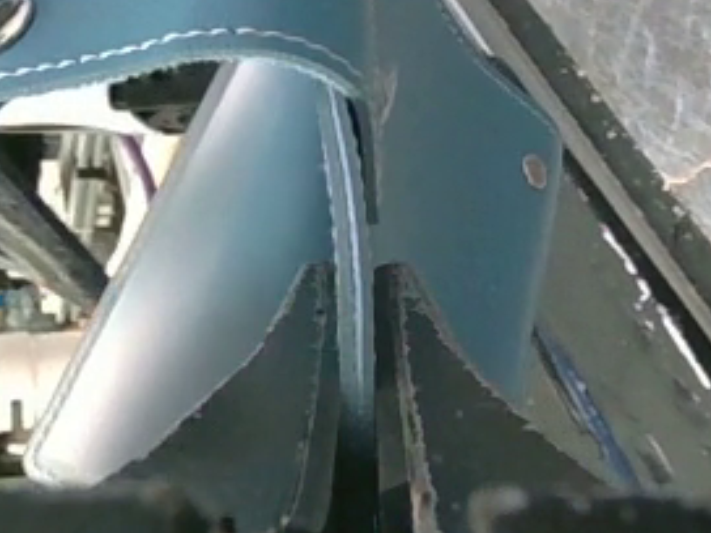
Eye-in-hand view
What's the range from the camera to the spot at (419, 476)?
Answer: 8.0 cm.
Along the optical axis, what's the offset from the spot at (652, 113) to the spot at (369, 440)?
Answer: -31.4 cm.
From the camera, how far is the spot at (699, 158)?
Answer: 38.3 cm.
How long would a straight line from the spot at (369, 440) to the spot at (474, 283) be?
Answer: 7.7 cm.
